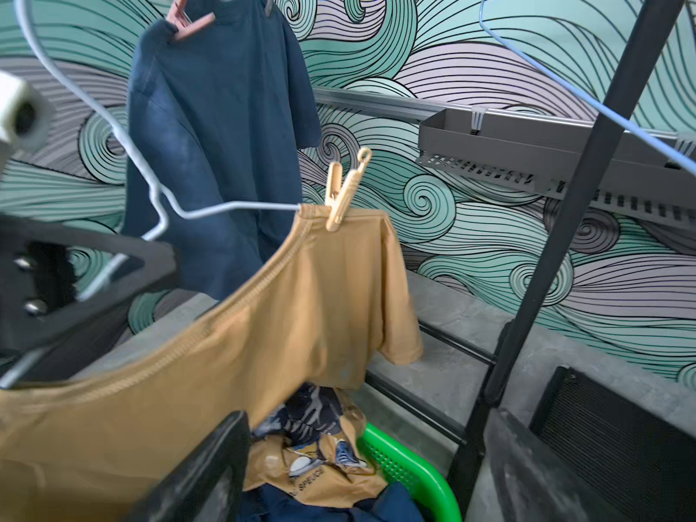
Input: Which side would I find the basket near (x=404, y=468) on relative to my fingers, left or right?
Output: Right
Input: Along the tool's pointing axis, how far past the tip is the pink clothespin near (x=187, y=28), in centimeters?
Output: Around 29.6 centimeters
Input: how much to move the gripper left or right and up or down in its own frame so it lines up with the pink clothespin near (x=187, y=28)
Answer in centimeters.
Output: Left: 17.9 centimeters, up: 15.0 centimeters
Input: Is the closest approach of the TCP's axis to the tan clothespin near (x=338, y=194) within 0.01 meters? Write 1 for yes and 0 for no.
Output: 0
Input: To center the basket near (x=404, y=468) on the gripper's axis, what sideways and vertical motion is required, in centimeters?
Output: Right: 5.4 centimeters, down: 31.1 centimeters
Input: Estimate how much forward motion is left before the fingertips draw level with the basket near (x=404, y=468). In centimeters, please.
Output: Around 16.5 centimeters
